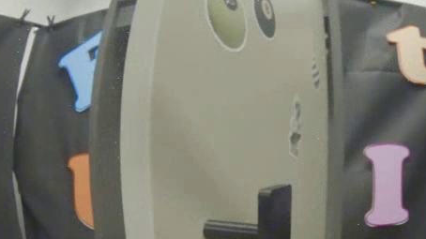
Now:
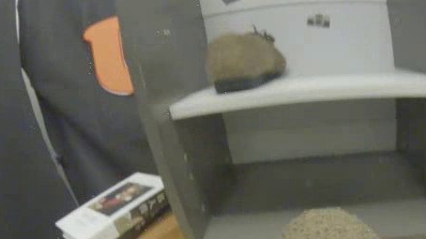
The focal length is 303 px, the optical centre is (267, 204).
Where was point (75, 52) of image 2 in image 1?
[59, 174]
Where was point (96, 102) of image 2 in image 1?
[70, 227]
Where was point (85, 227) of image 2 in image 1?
out of view
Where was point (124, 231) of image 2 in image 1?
out of view
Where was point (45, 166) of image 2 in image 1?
out of view
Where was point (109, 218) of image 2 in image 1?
out of view
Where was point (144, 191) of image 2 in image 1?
out of view
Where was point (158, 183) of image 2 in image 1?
out of view
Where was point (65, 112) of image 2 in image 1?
[45, 225]
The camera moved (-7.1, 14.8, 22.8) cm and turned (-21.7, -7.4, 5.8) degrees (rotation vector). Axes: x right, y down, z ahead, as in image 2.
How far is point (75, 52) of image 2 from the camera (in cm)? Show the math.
Same point in image 1: (59, 174)
Lens distortion: too large to triangulate
Estimated depth ≈ 66.6 cm
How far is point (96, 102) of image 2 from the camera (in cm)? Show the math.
Same point in image 1: (70, 227)
Lens distortion: too large to triangulate
Estimated depth ≈ 75.1 cm
